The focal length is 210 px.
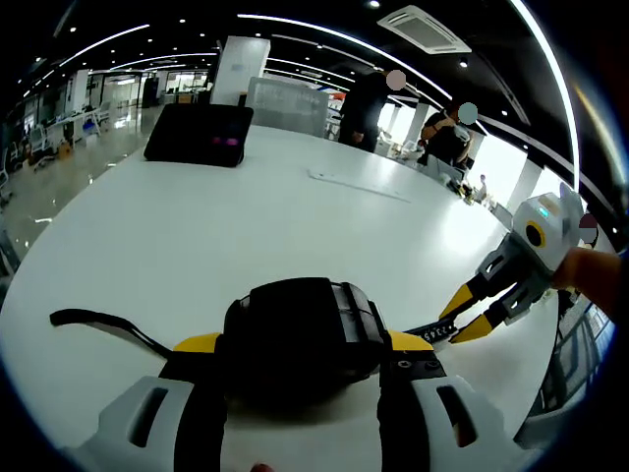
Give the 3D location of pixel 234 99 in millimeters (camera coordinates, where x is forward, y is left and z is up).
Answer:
(3892, 1775, 3292)

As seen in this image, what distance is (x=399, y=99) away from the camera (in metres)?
5.070

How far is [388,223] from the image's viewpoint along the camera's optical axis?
0.380m

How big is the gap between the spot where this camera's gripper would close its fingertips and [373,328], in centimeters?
4.4

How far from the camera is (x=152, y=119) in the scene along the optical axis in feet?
10.039

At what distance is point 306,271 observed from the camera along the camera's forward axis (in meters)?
0.222

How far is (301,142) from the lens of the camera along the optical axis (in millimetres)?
777

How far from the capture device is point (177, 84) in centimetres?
345.3

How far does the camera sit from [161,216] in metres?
0.222

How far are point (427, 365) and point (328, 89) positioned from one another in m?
6.917

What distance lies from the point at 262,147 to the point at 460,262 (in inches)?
23.35

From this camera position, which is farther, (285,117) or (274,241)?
(285,117)

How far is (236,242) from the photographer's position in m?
0.227

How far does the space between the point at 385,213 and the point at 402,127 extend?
6.447 m

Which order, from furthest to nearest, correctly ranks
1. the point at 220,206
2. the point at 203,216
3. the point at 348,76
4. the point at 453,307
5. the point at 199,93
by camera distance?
the point at 348,76, the point at 199,93, the point at 220,206, the point at 203,216, the point at 453,307

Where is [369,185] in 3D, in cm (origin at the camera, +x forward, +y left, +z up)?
(53.6, -16.2, 14.5)

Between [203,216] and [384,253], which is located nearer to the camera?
[203,216]

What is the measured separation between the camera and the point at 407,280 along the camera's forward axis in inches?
10.01

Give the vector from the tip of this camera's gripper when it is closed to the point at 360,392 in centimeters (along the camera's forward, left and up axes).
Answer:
(1.2, -3.7, -6.3)

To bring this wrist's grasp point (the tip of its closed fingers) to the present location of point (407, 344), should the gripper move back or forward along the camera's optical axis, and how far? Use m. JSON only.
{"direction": "back", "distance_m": 0.030}

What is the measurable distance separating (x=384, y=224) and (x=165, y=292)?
355mm

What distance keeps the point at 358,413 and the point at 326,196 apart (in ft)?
1.158

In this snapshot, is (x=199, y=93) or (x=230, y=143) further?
(x=199, y=93)

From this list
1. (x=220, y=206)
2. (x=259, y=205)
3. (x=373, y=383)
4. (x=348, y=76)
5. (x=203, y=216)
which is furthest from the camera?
(x=348, y=76)

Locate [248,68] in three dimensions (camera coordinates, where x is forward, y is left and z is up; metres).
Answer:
(3.471, 1.424, 3.966)

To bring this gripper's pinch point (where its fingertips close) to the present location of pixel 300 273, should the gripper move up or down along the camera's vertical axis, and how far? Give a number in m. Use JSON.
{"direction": "up", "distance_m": 0.022}

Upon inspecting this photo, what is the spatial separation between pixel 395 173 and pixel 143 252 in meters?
0.906
